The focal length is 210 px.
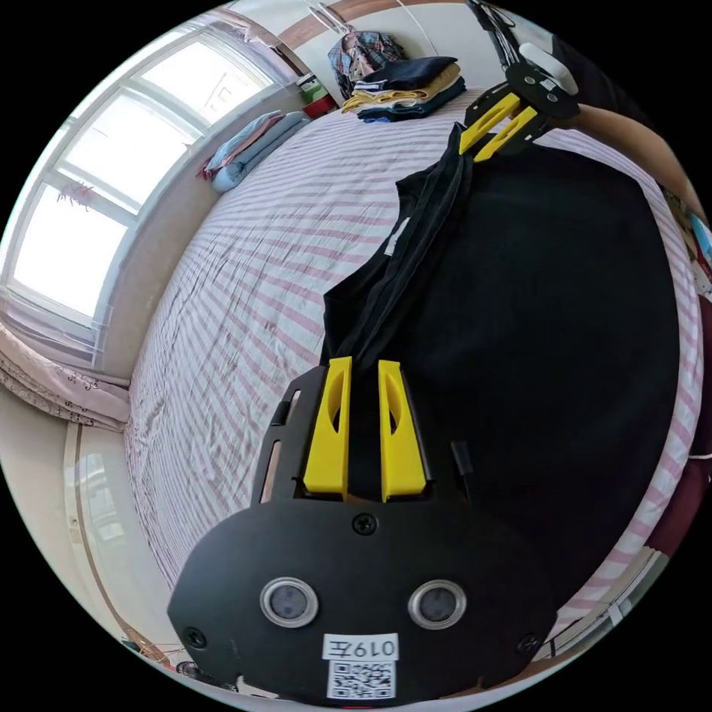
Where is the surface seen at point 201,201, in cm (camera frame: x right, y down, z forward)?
(-105.3, -105.9, 97.4)

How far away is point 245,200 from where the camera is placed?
0.62 meters

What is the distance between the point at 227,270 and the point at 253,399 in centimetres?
38.9

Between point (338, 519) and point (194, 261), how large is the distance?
1.09 m

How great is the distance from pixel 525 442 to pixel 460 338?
108mm

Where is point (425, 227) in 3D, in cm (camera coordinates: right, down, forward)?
(8.0, -15.0, 21.3)

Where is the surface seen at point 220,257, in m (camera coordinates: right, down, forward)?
(-0.417, -0.305, 0.534)

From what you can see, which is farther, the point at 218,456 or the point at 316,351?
the point at 218,456

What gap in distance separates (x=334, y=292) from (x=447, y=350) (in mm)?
137

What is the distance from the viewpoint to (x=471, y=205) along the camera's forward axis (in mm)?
201

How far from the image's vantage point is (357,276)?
241 mm

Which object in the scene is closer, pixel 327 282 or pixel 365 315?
pixel 365 315

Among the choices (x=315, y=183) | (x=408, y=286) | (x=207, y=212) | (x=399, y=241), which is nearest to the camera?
(x=408, y=286)

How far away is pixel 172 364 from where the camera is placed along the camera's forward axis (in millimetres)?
548

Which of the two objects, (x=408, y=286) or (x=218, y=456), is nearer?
(x=408, y=286)

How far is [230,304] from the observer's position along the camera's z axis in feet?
1.38

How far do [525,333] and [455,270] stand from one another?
9.2 cm

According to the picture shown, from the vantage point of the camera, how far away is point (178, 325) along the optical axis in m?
0.60

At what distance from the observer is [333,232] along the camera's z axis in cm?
30.9

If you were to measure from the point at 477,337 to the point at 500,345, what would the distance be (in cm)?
2.1

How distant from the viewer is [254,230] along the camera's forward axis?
0.47 metres

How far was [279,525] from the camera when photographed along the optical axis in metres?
0.04

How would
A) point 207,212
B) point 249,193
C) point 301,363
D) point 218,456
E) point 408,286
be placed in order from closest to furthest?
point 408,286, point 301,363, point 218,456, point 249,193, point 207,212
